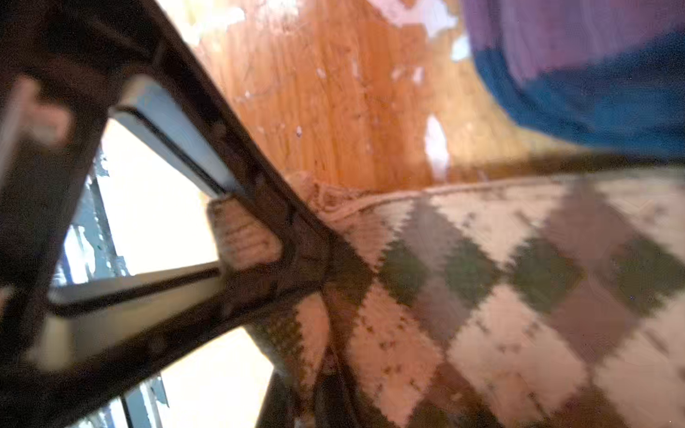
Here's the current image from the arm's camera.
pixel column 474, row 326 camera range = 3 inches.
pixel column 456, row 291 observed depth = 3 inches.
measured depth of pixel column 281, row 11 = 3 inches.
